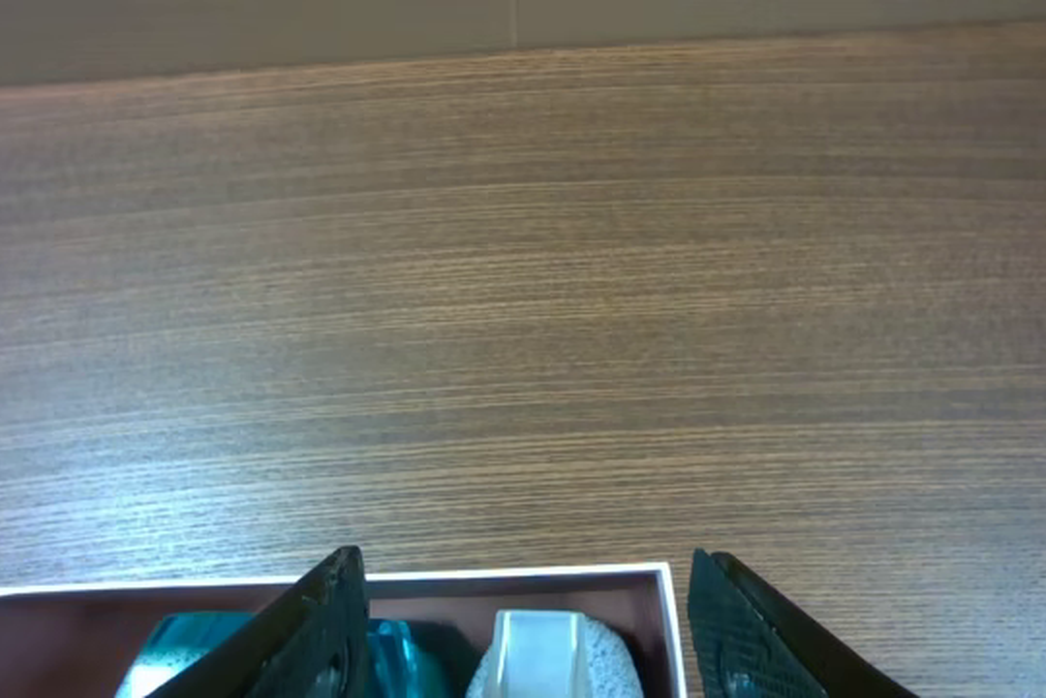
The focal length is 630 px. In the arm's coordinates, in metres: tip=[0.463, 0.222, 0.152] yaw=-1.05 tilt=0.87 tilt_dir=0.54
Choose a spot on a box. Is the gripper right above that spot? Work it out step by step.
Box: at (31, 640)
Spot straight below the gripper: (552, 617)
Error right in the image ~ -0.141 m
Error up in the image ~ -0.010 m
Image right, in the arm's axes = (cos(yaw), sin(yaw)) = (cos(-1.05), sin(-1.05)) = (0.498, -0.867)
Image up, in the arm's axes = (-sin(yaw), cos(yaw)) = (0.867, 0.498)
Move = error right * image right + error up * image up = -0.141 * (0.498, -0.867) + (-0.010) * (0.867, 0.498) = (-0.079, 0.117) m
Target = tip + move = (0.463, 0.222) + (-0.079, 0.117) = (0.384, 0.339) m
Length of the move = sqrt((-0.079)**2 + 0.117**2) = 0.141 m
Lined up (within 0.02 m)? 0.141 >= 0.02, so no
